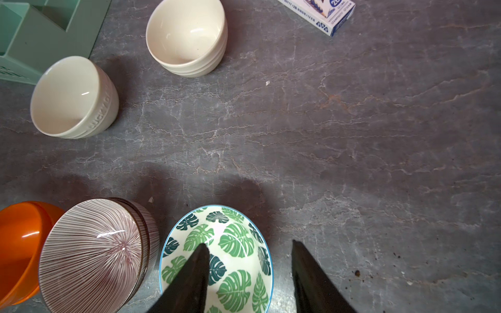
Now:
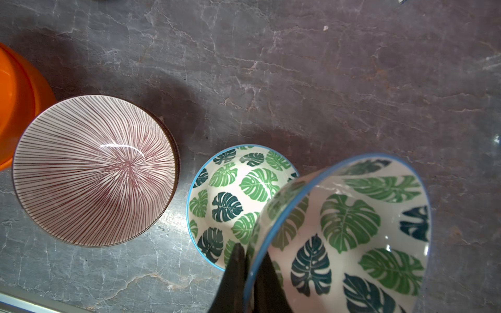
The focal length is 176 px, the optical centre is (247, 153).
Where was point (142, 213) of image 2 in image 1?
[128, 288]
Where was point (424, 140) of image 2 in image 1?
[416, 145]
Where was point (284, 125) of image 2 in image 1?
[251, 175]
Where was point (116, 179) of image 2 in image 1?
[115, 260]
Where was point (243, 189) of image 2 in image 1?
[222, 248]
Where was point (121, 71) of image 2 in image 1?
[123, 171]
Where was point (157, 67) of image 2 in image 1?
[145, 160]
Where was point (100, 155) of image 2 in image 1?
[104, 241]
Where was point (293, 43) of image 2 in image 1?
[243, 105]
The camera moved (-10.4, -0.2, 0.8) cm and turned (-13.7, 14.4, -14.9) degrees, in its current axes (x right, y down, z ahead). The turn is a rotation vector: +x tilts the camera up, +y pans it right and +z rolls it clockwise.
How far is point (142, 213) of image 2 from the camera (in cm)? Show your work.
Match in image 1: (128, 288)
Lens distortion: small, but non-square pixels can throw off triangulation
Depth by eye ≈ 16.6 cm
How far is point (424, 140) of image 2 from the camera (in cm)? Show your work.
Match in image 1: (416, 145)
Lens distortion: small
Corrected for the turn = (416, 145) rotated by (13.7, -14.4, 14.9) degrees = (350, 139)
Parallax in x = 350 - 424 = -74 px
Pixels from centre = 350 - 247 = 103 px
Depth = (focal length * move right - pixels from centre * move ahead) / parallax = (176 * (-10.4) - 103 * 0.8) / (-74) = (-1830.4 - 82.4) / (-74) = -1912.8 / (-74) = 25.8 cm
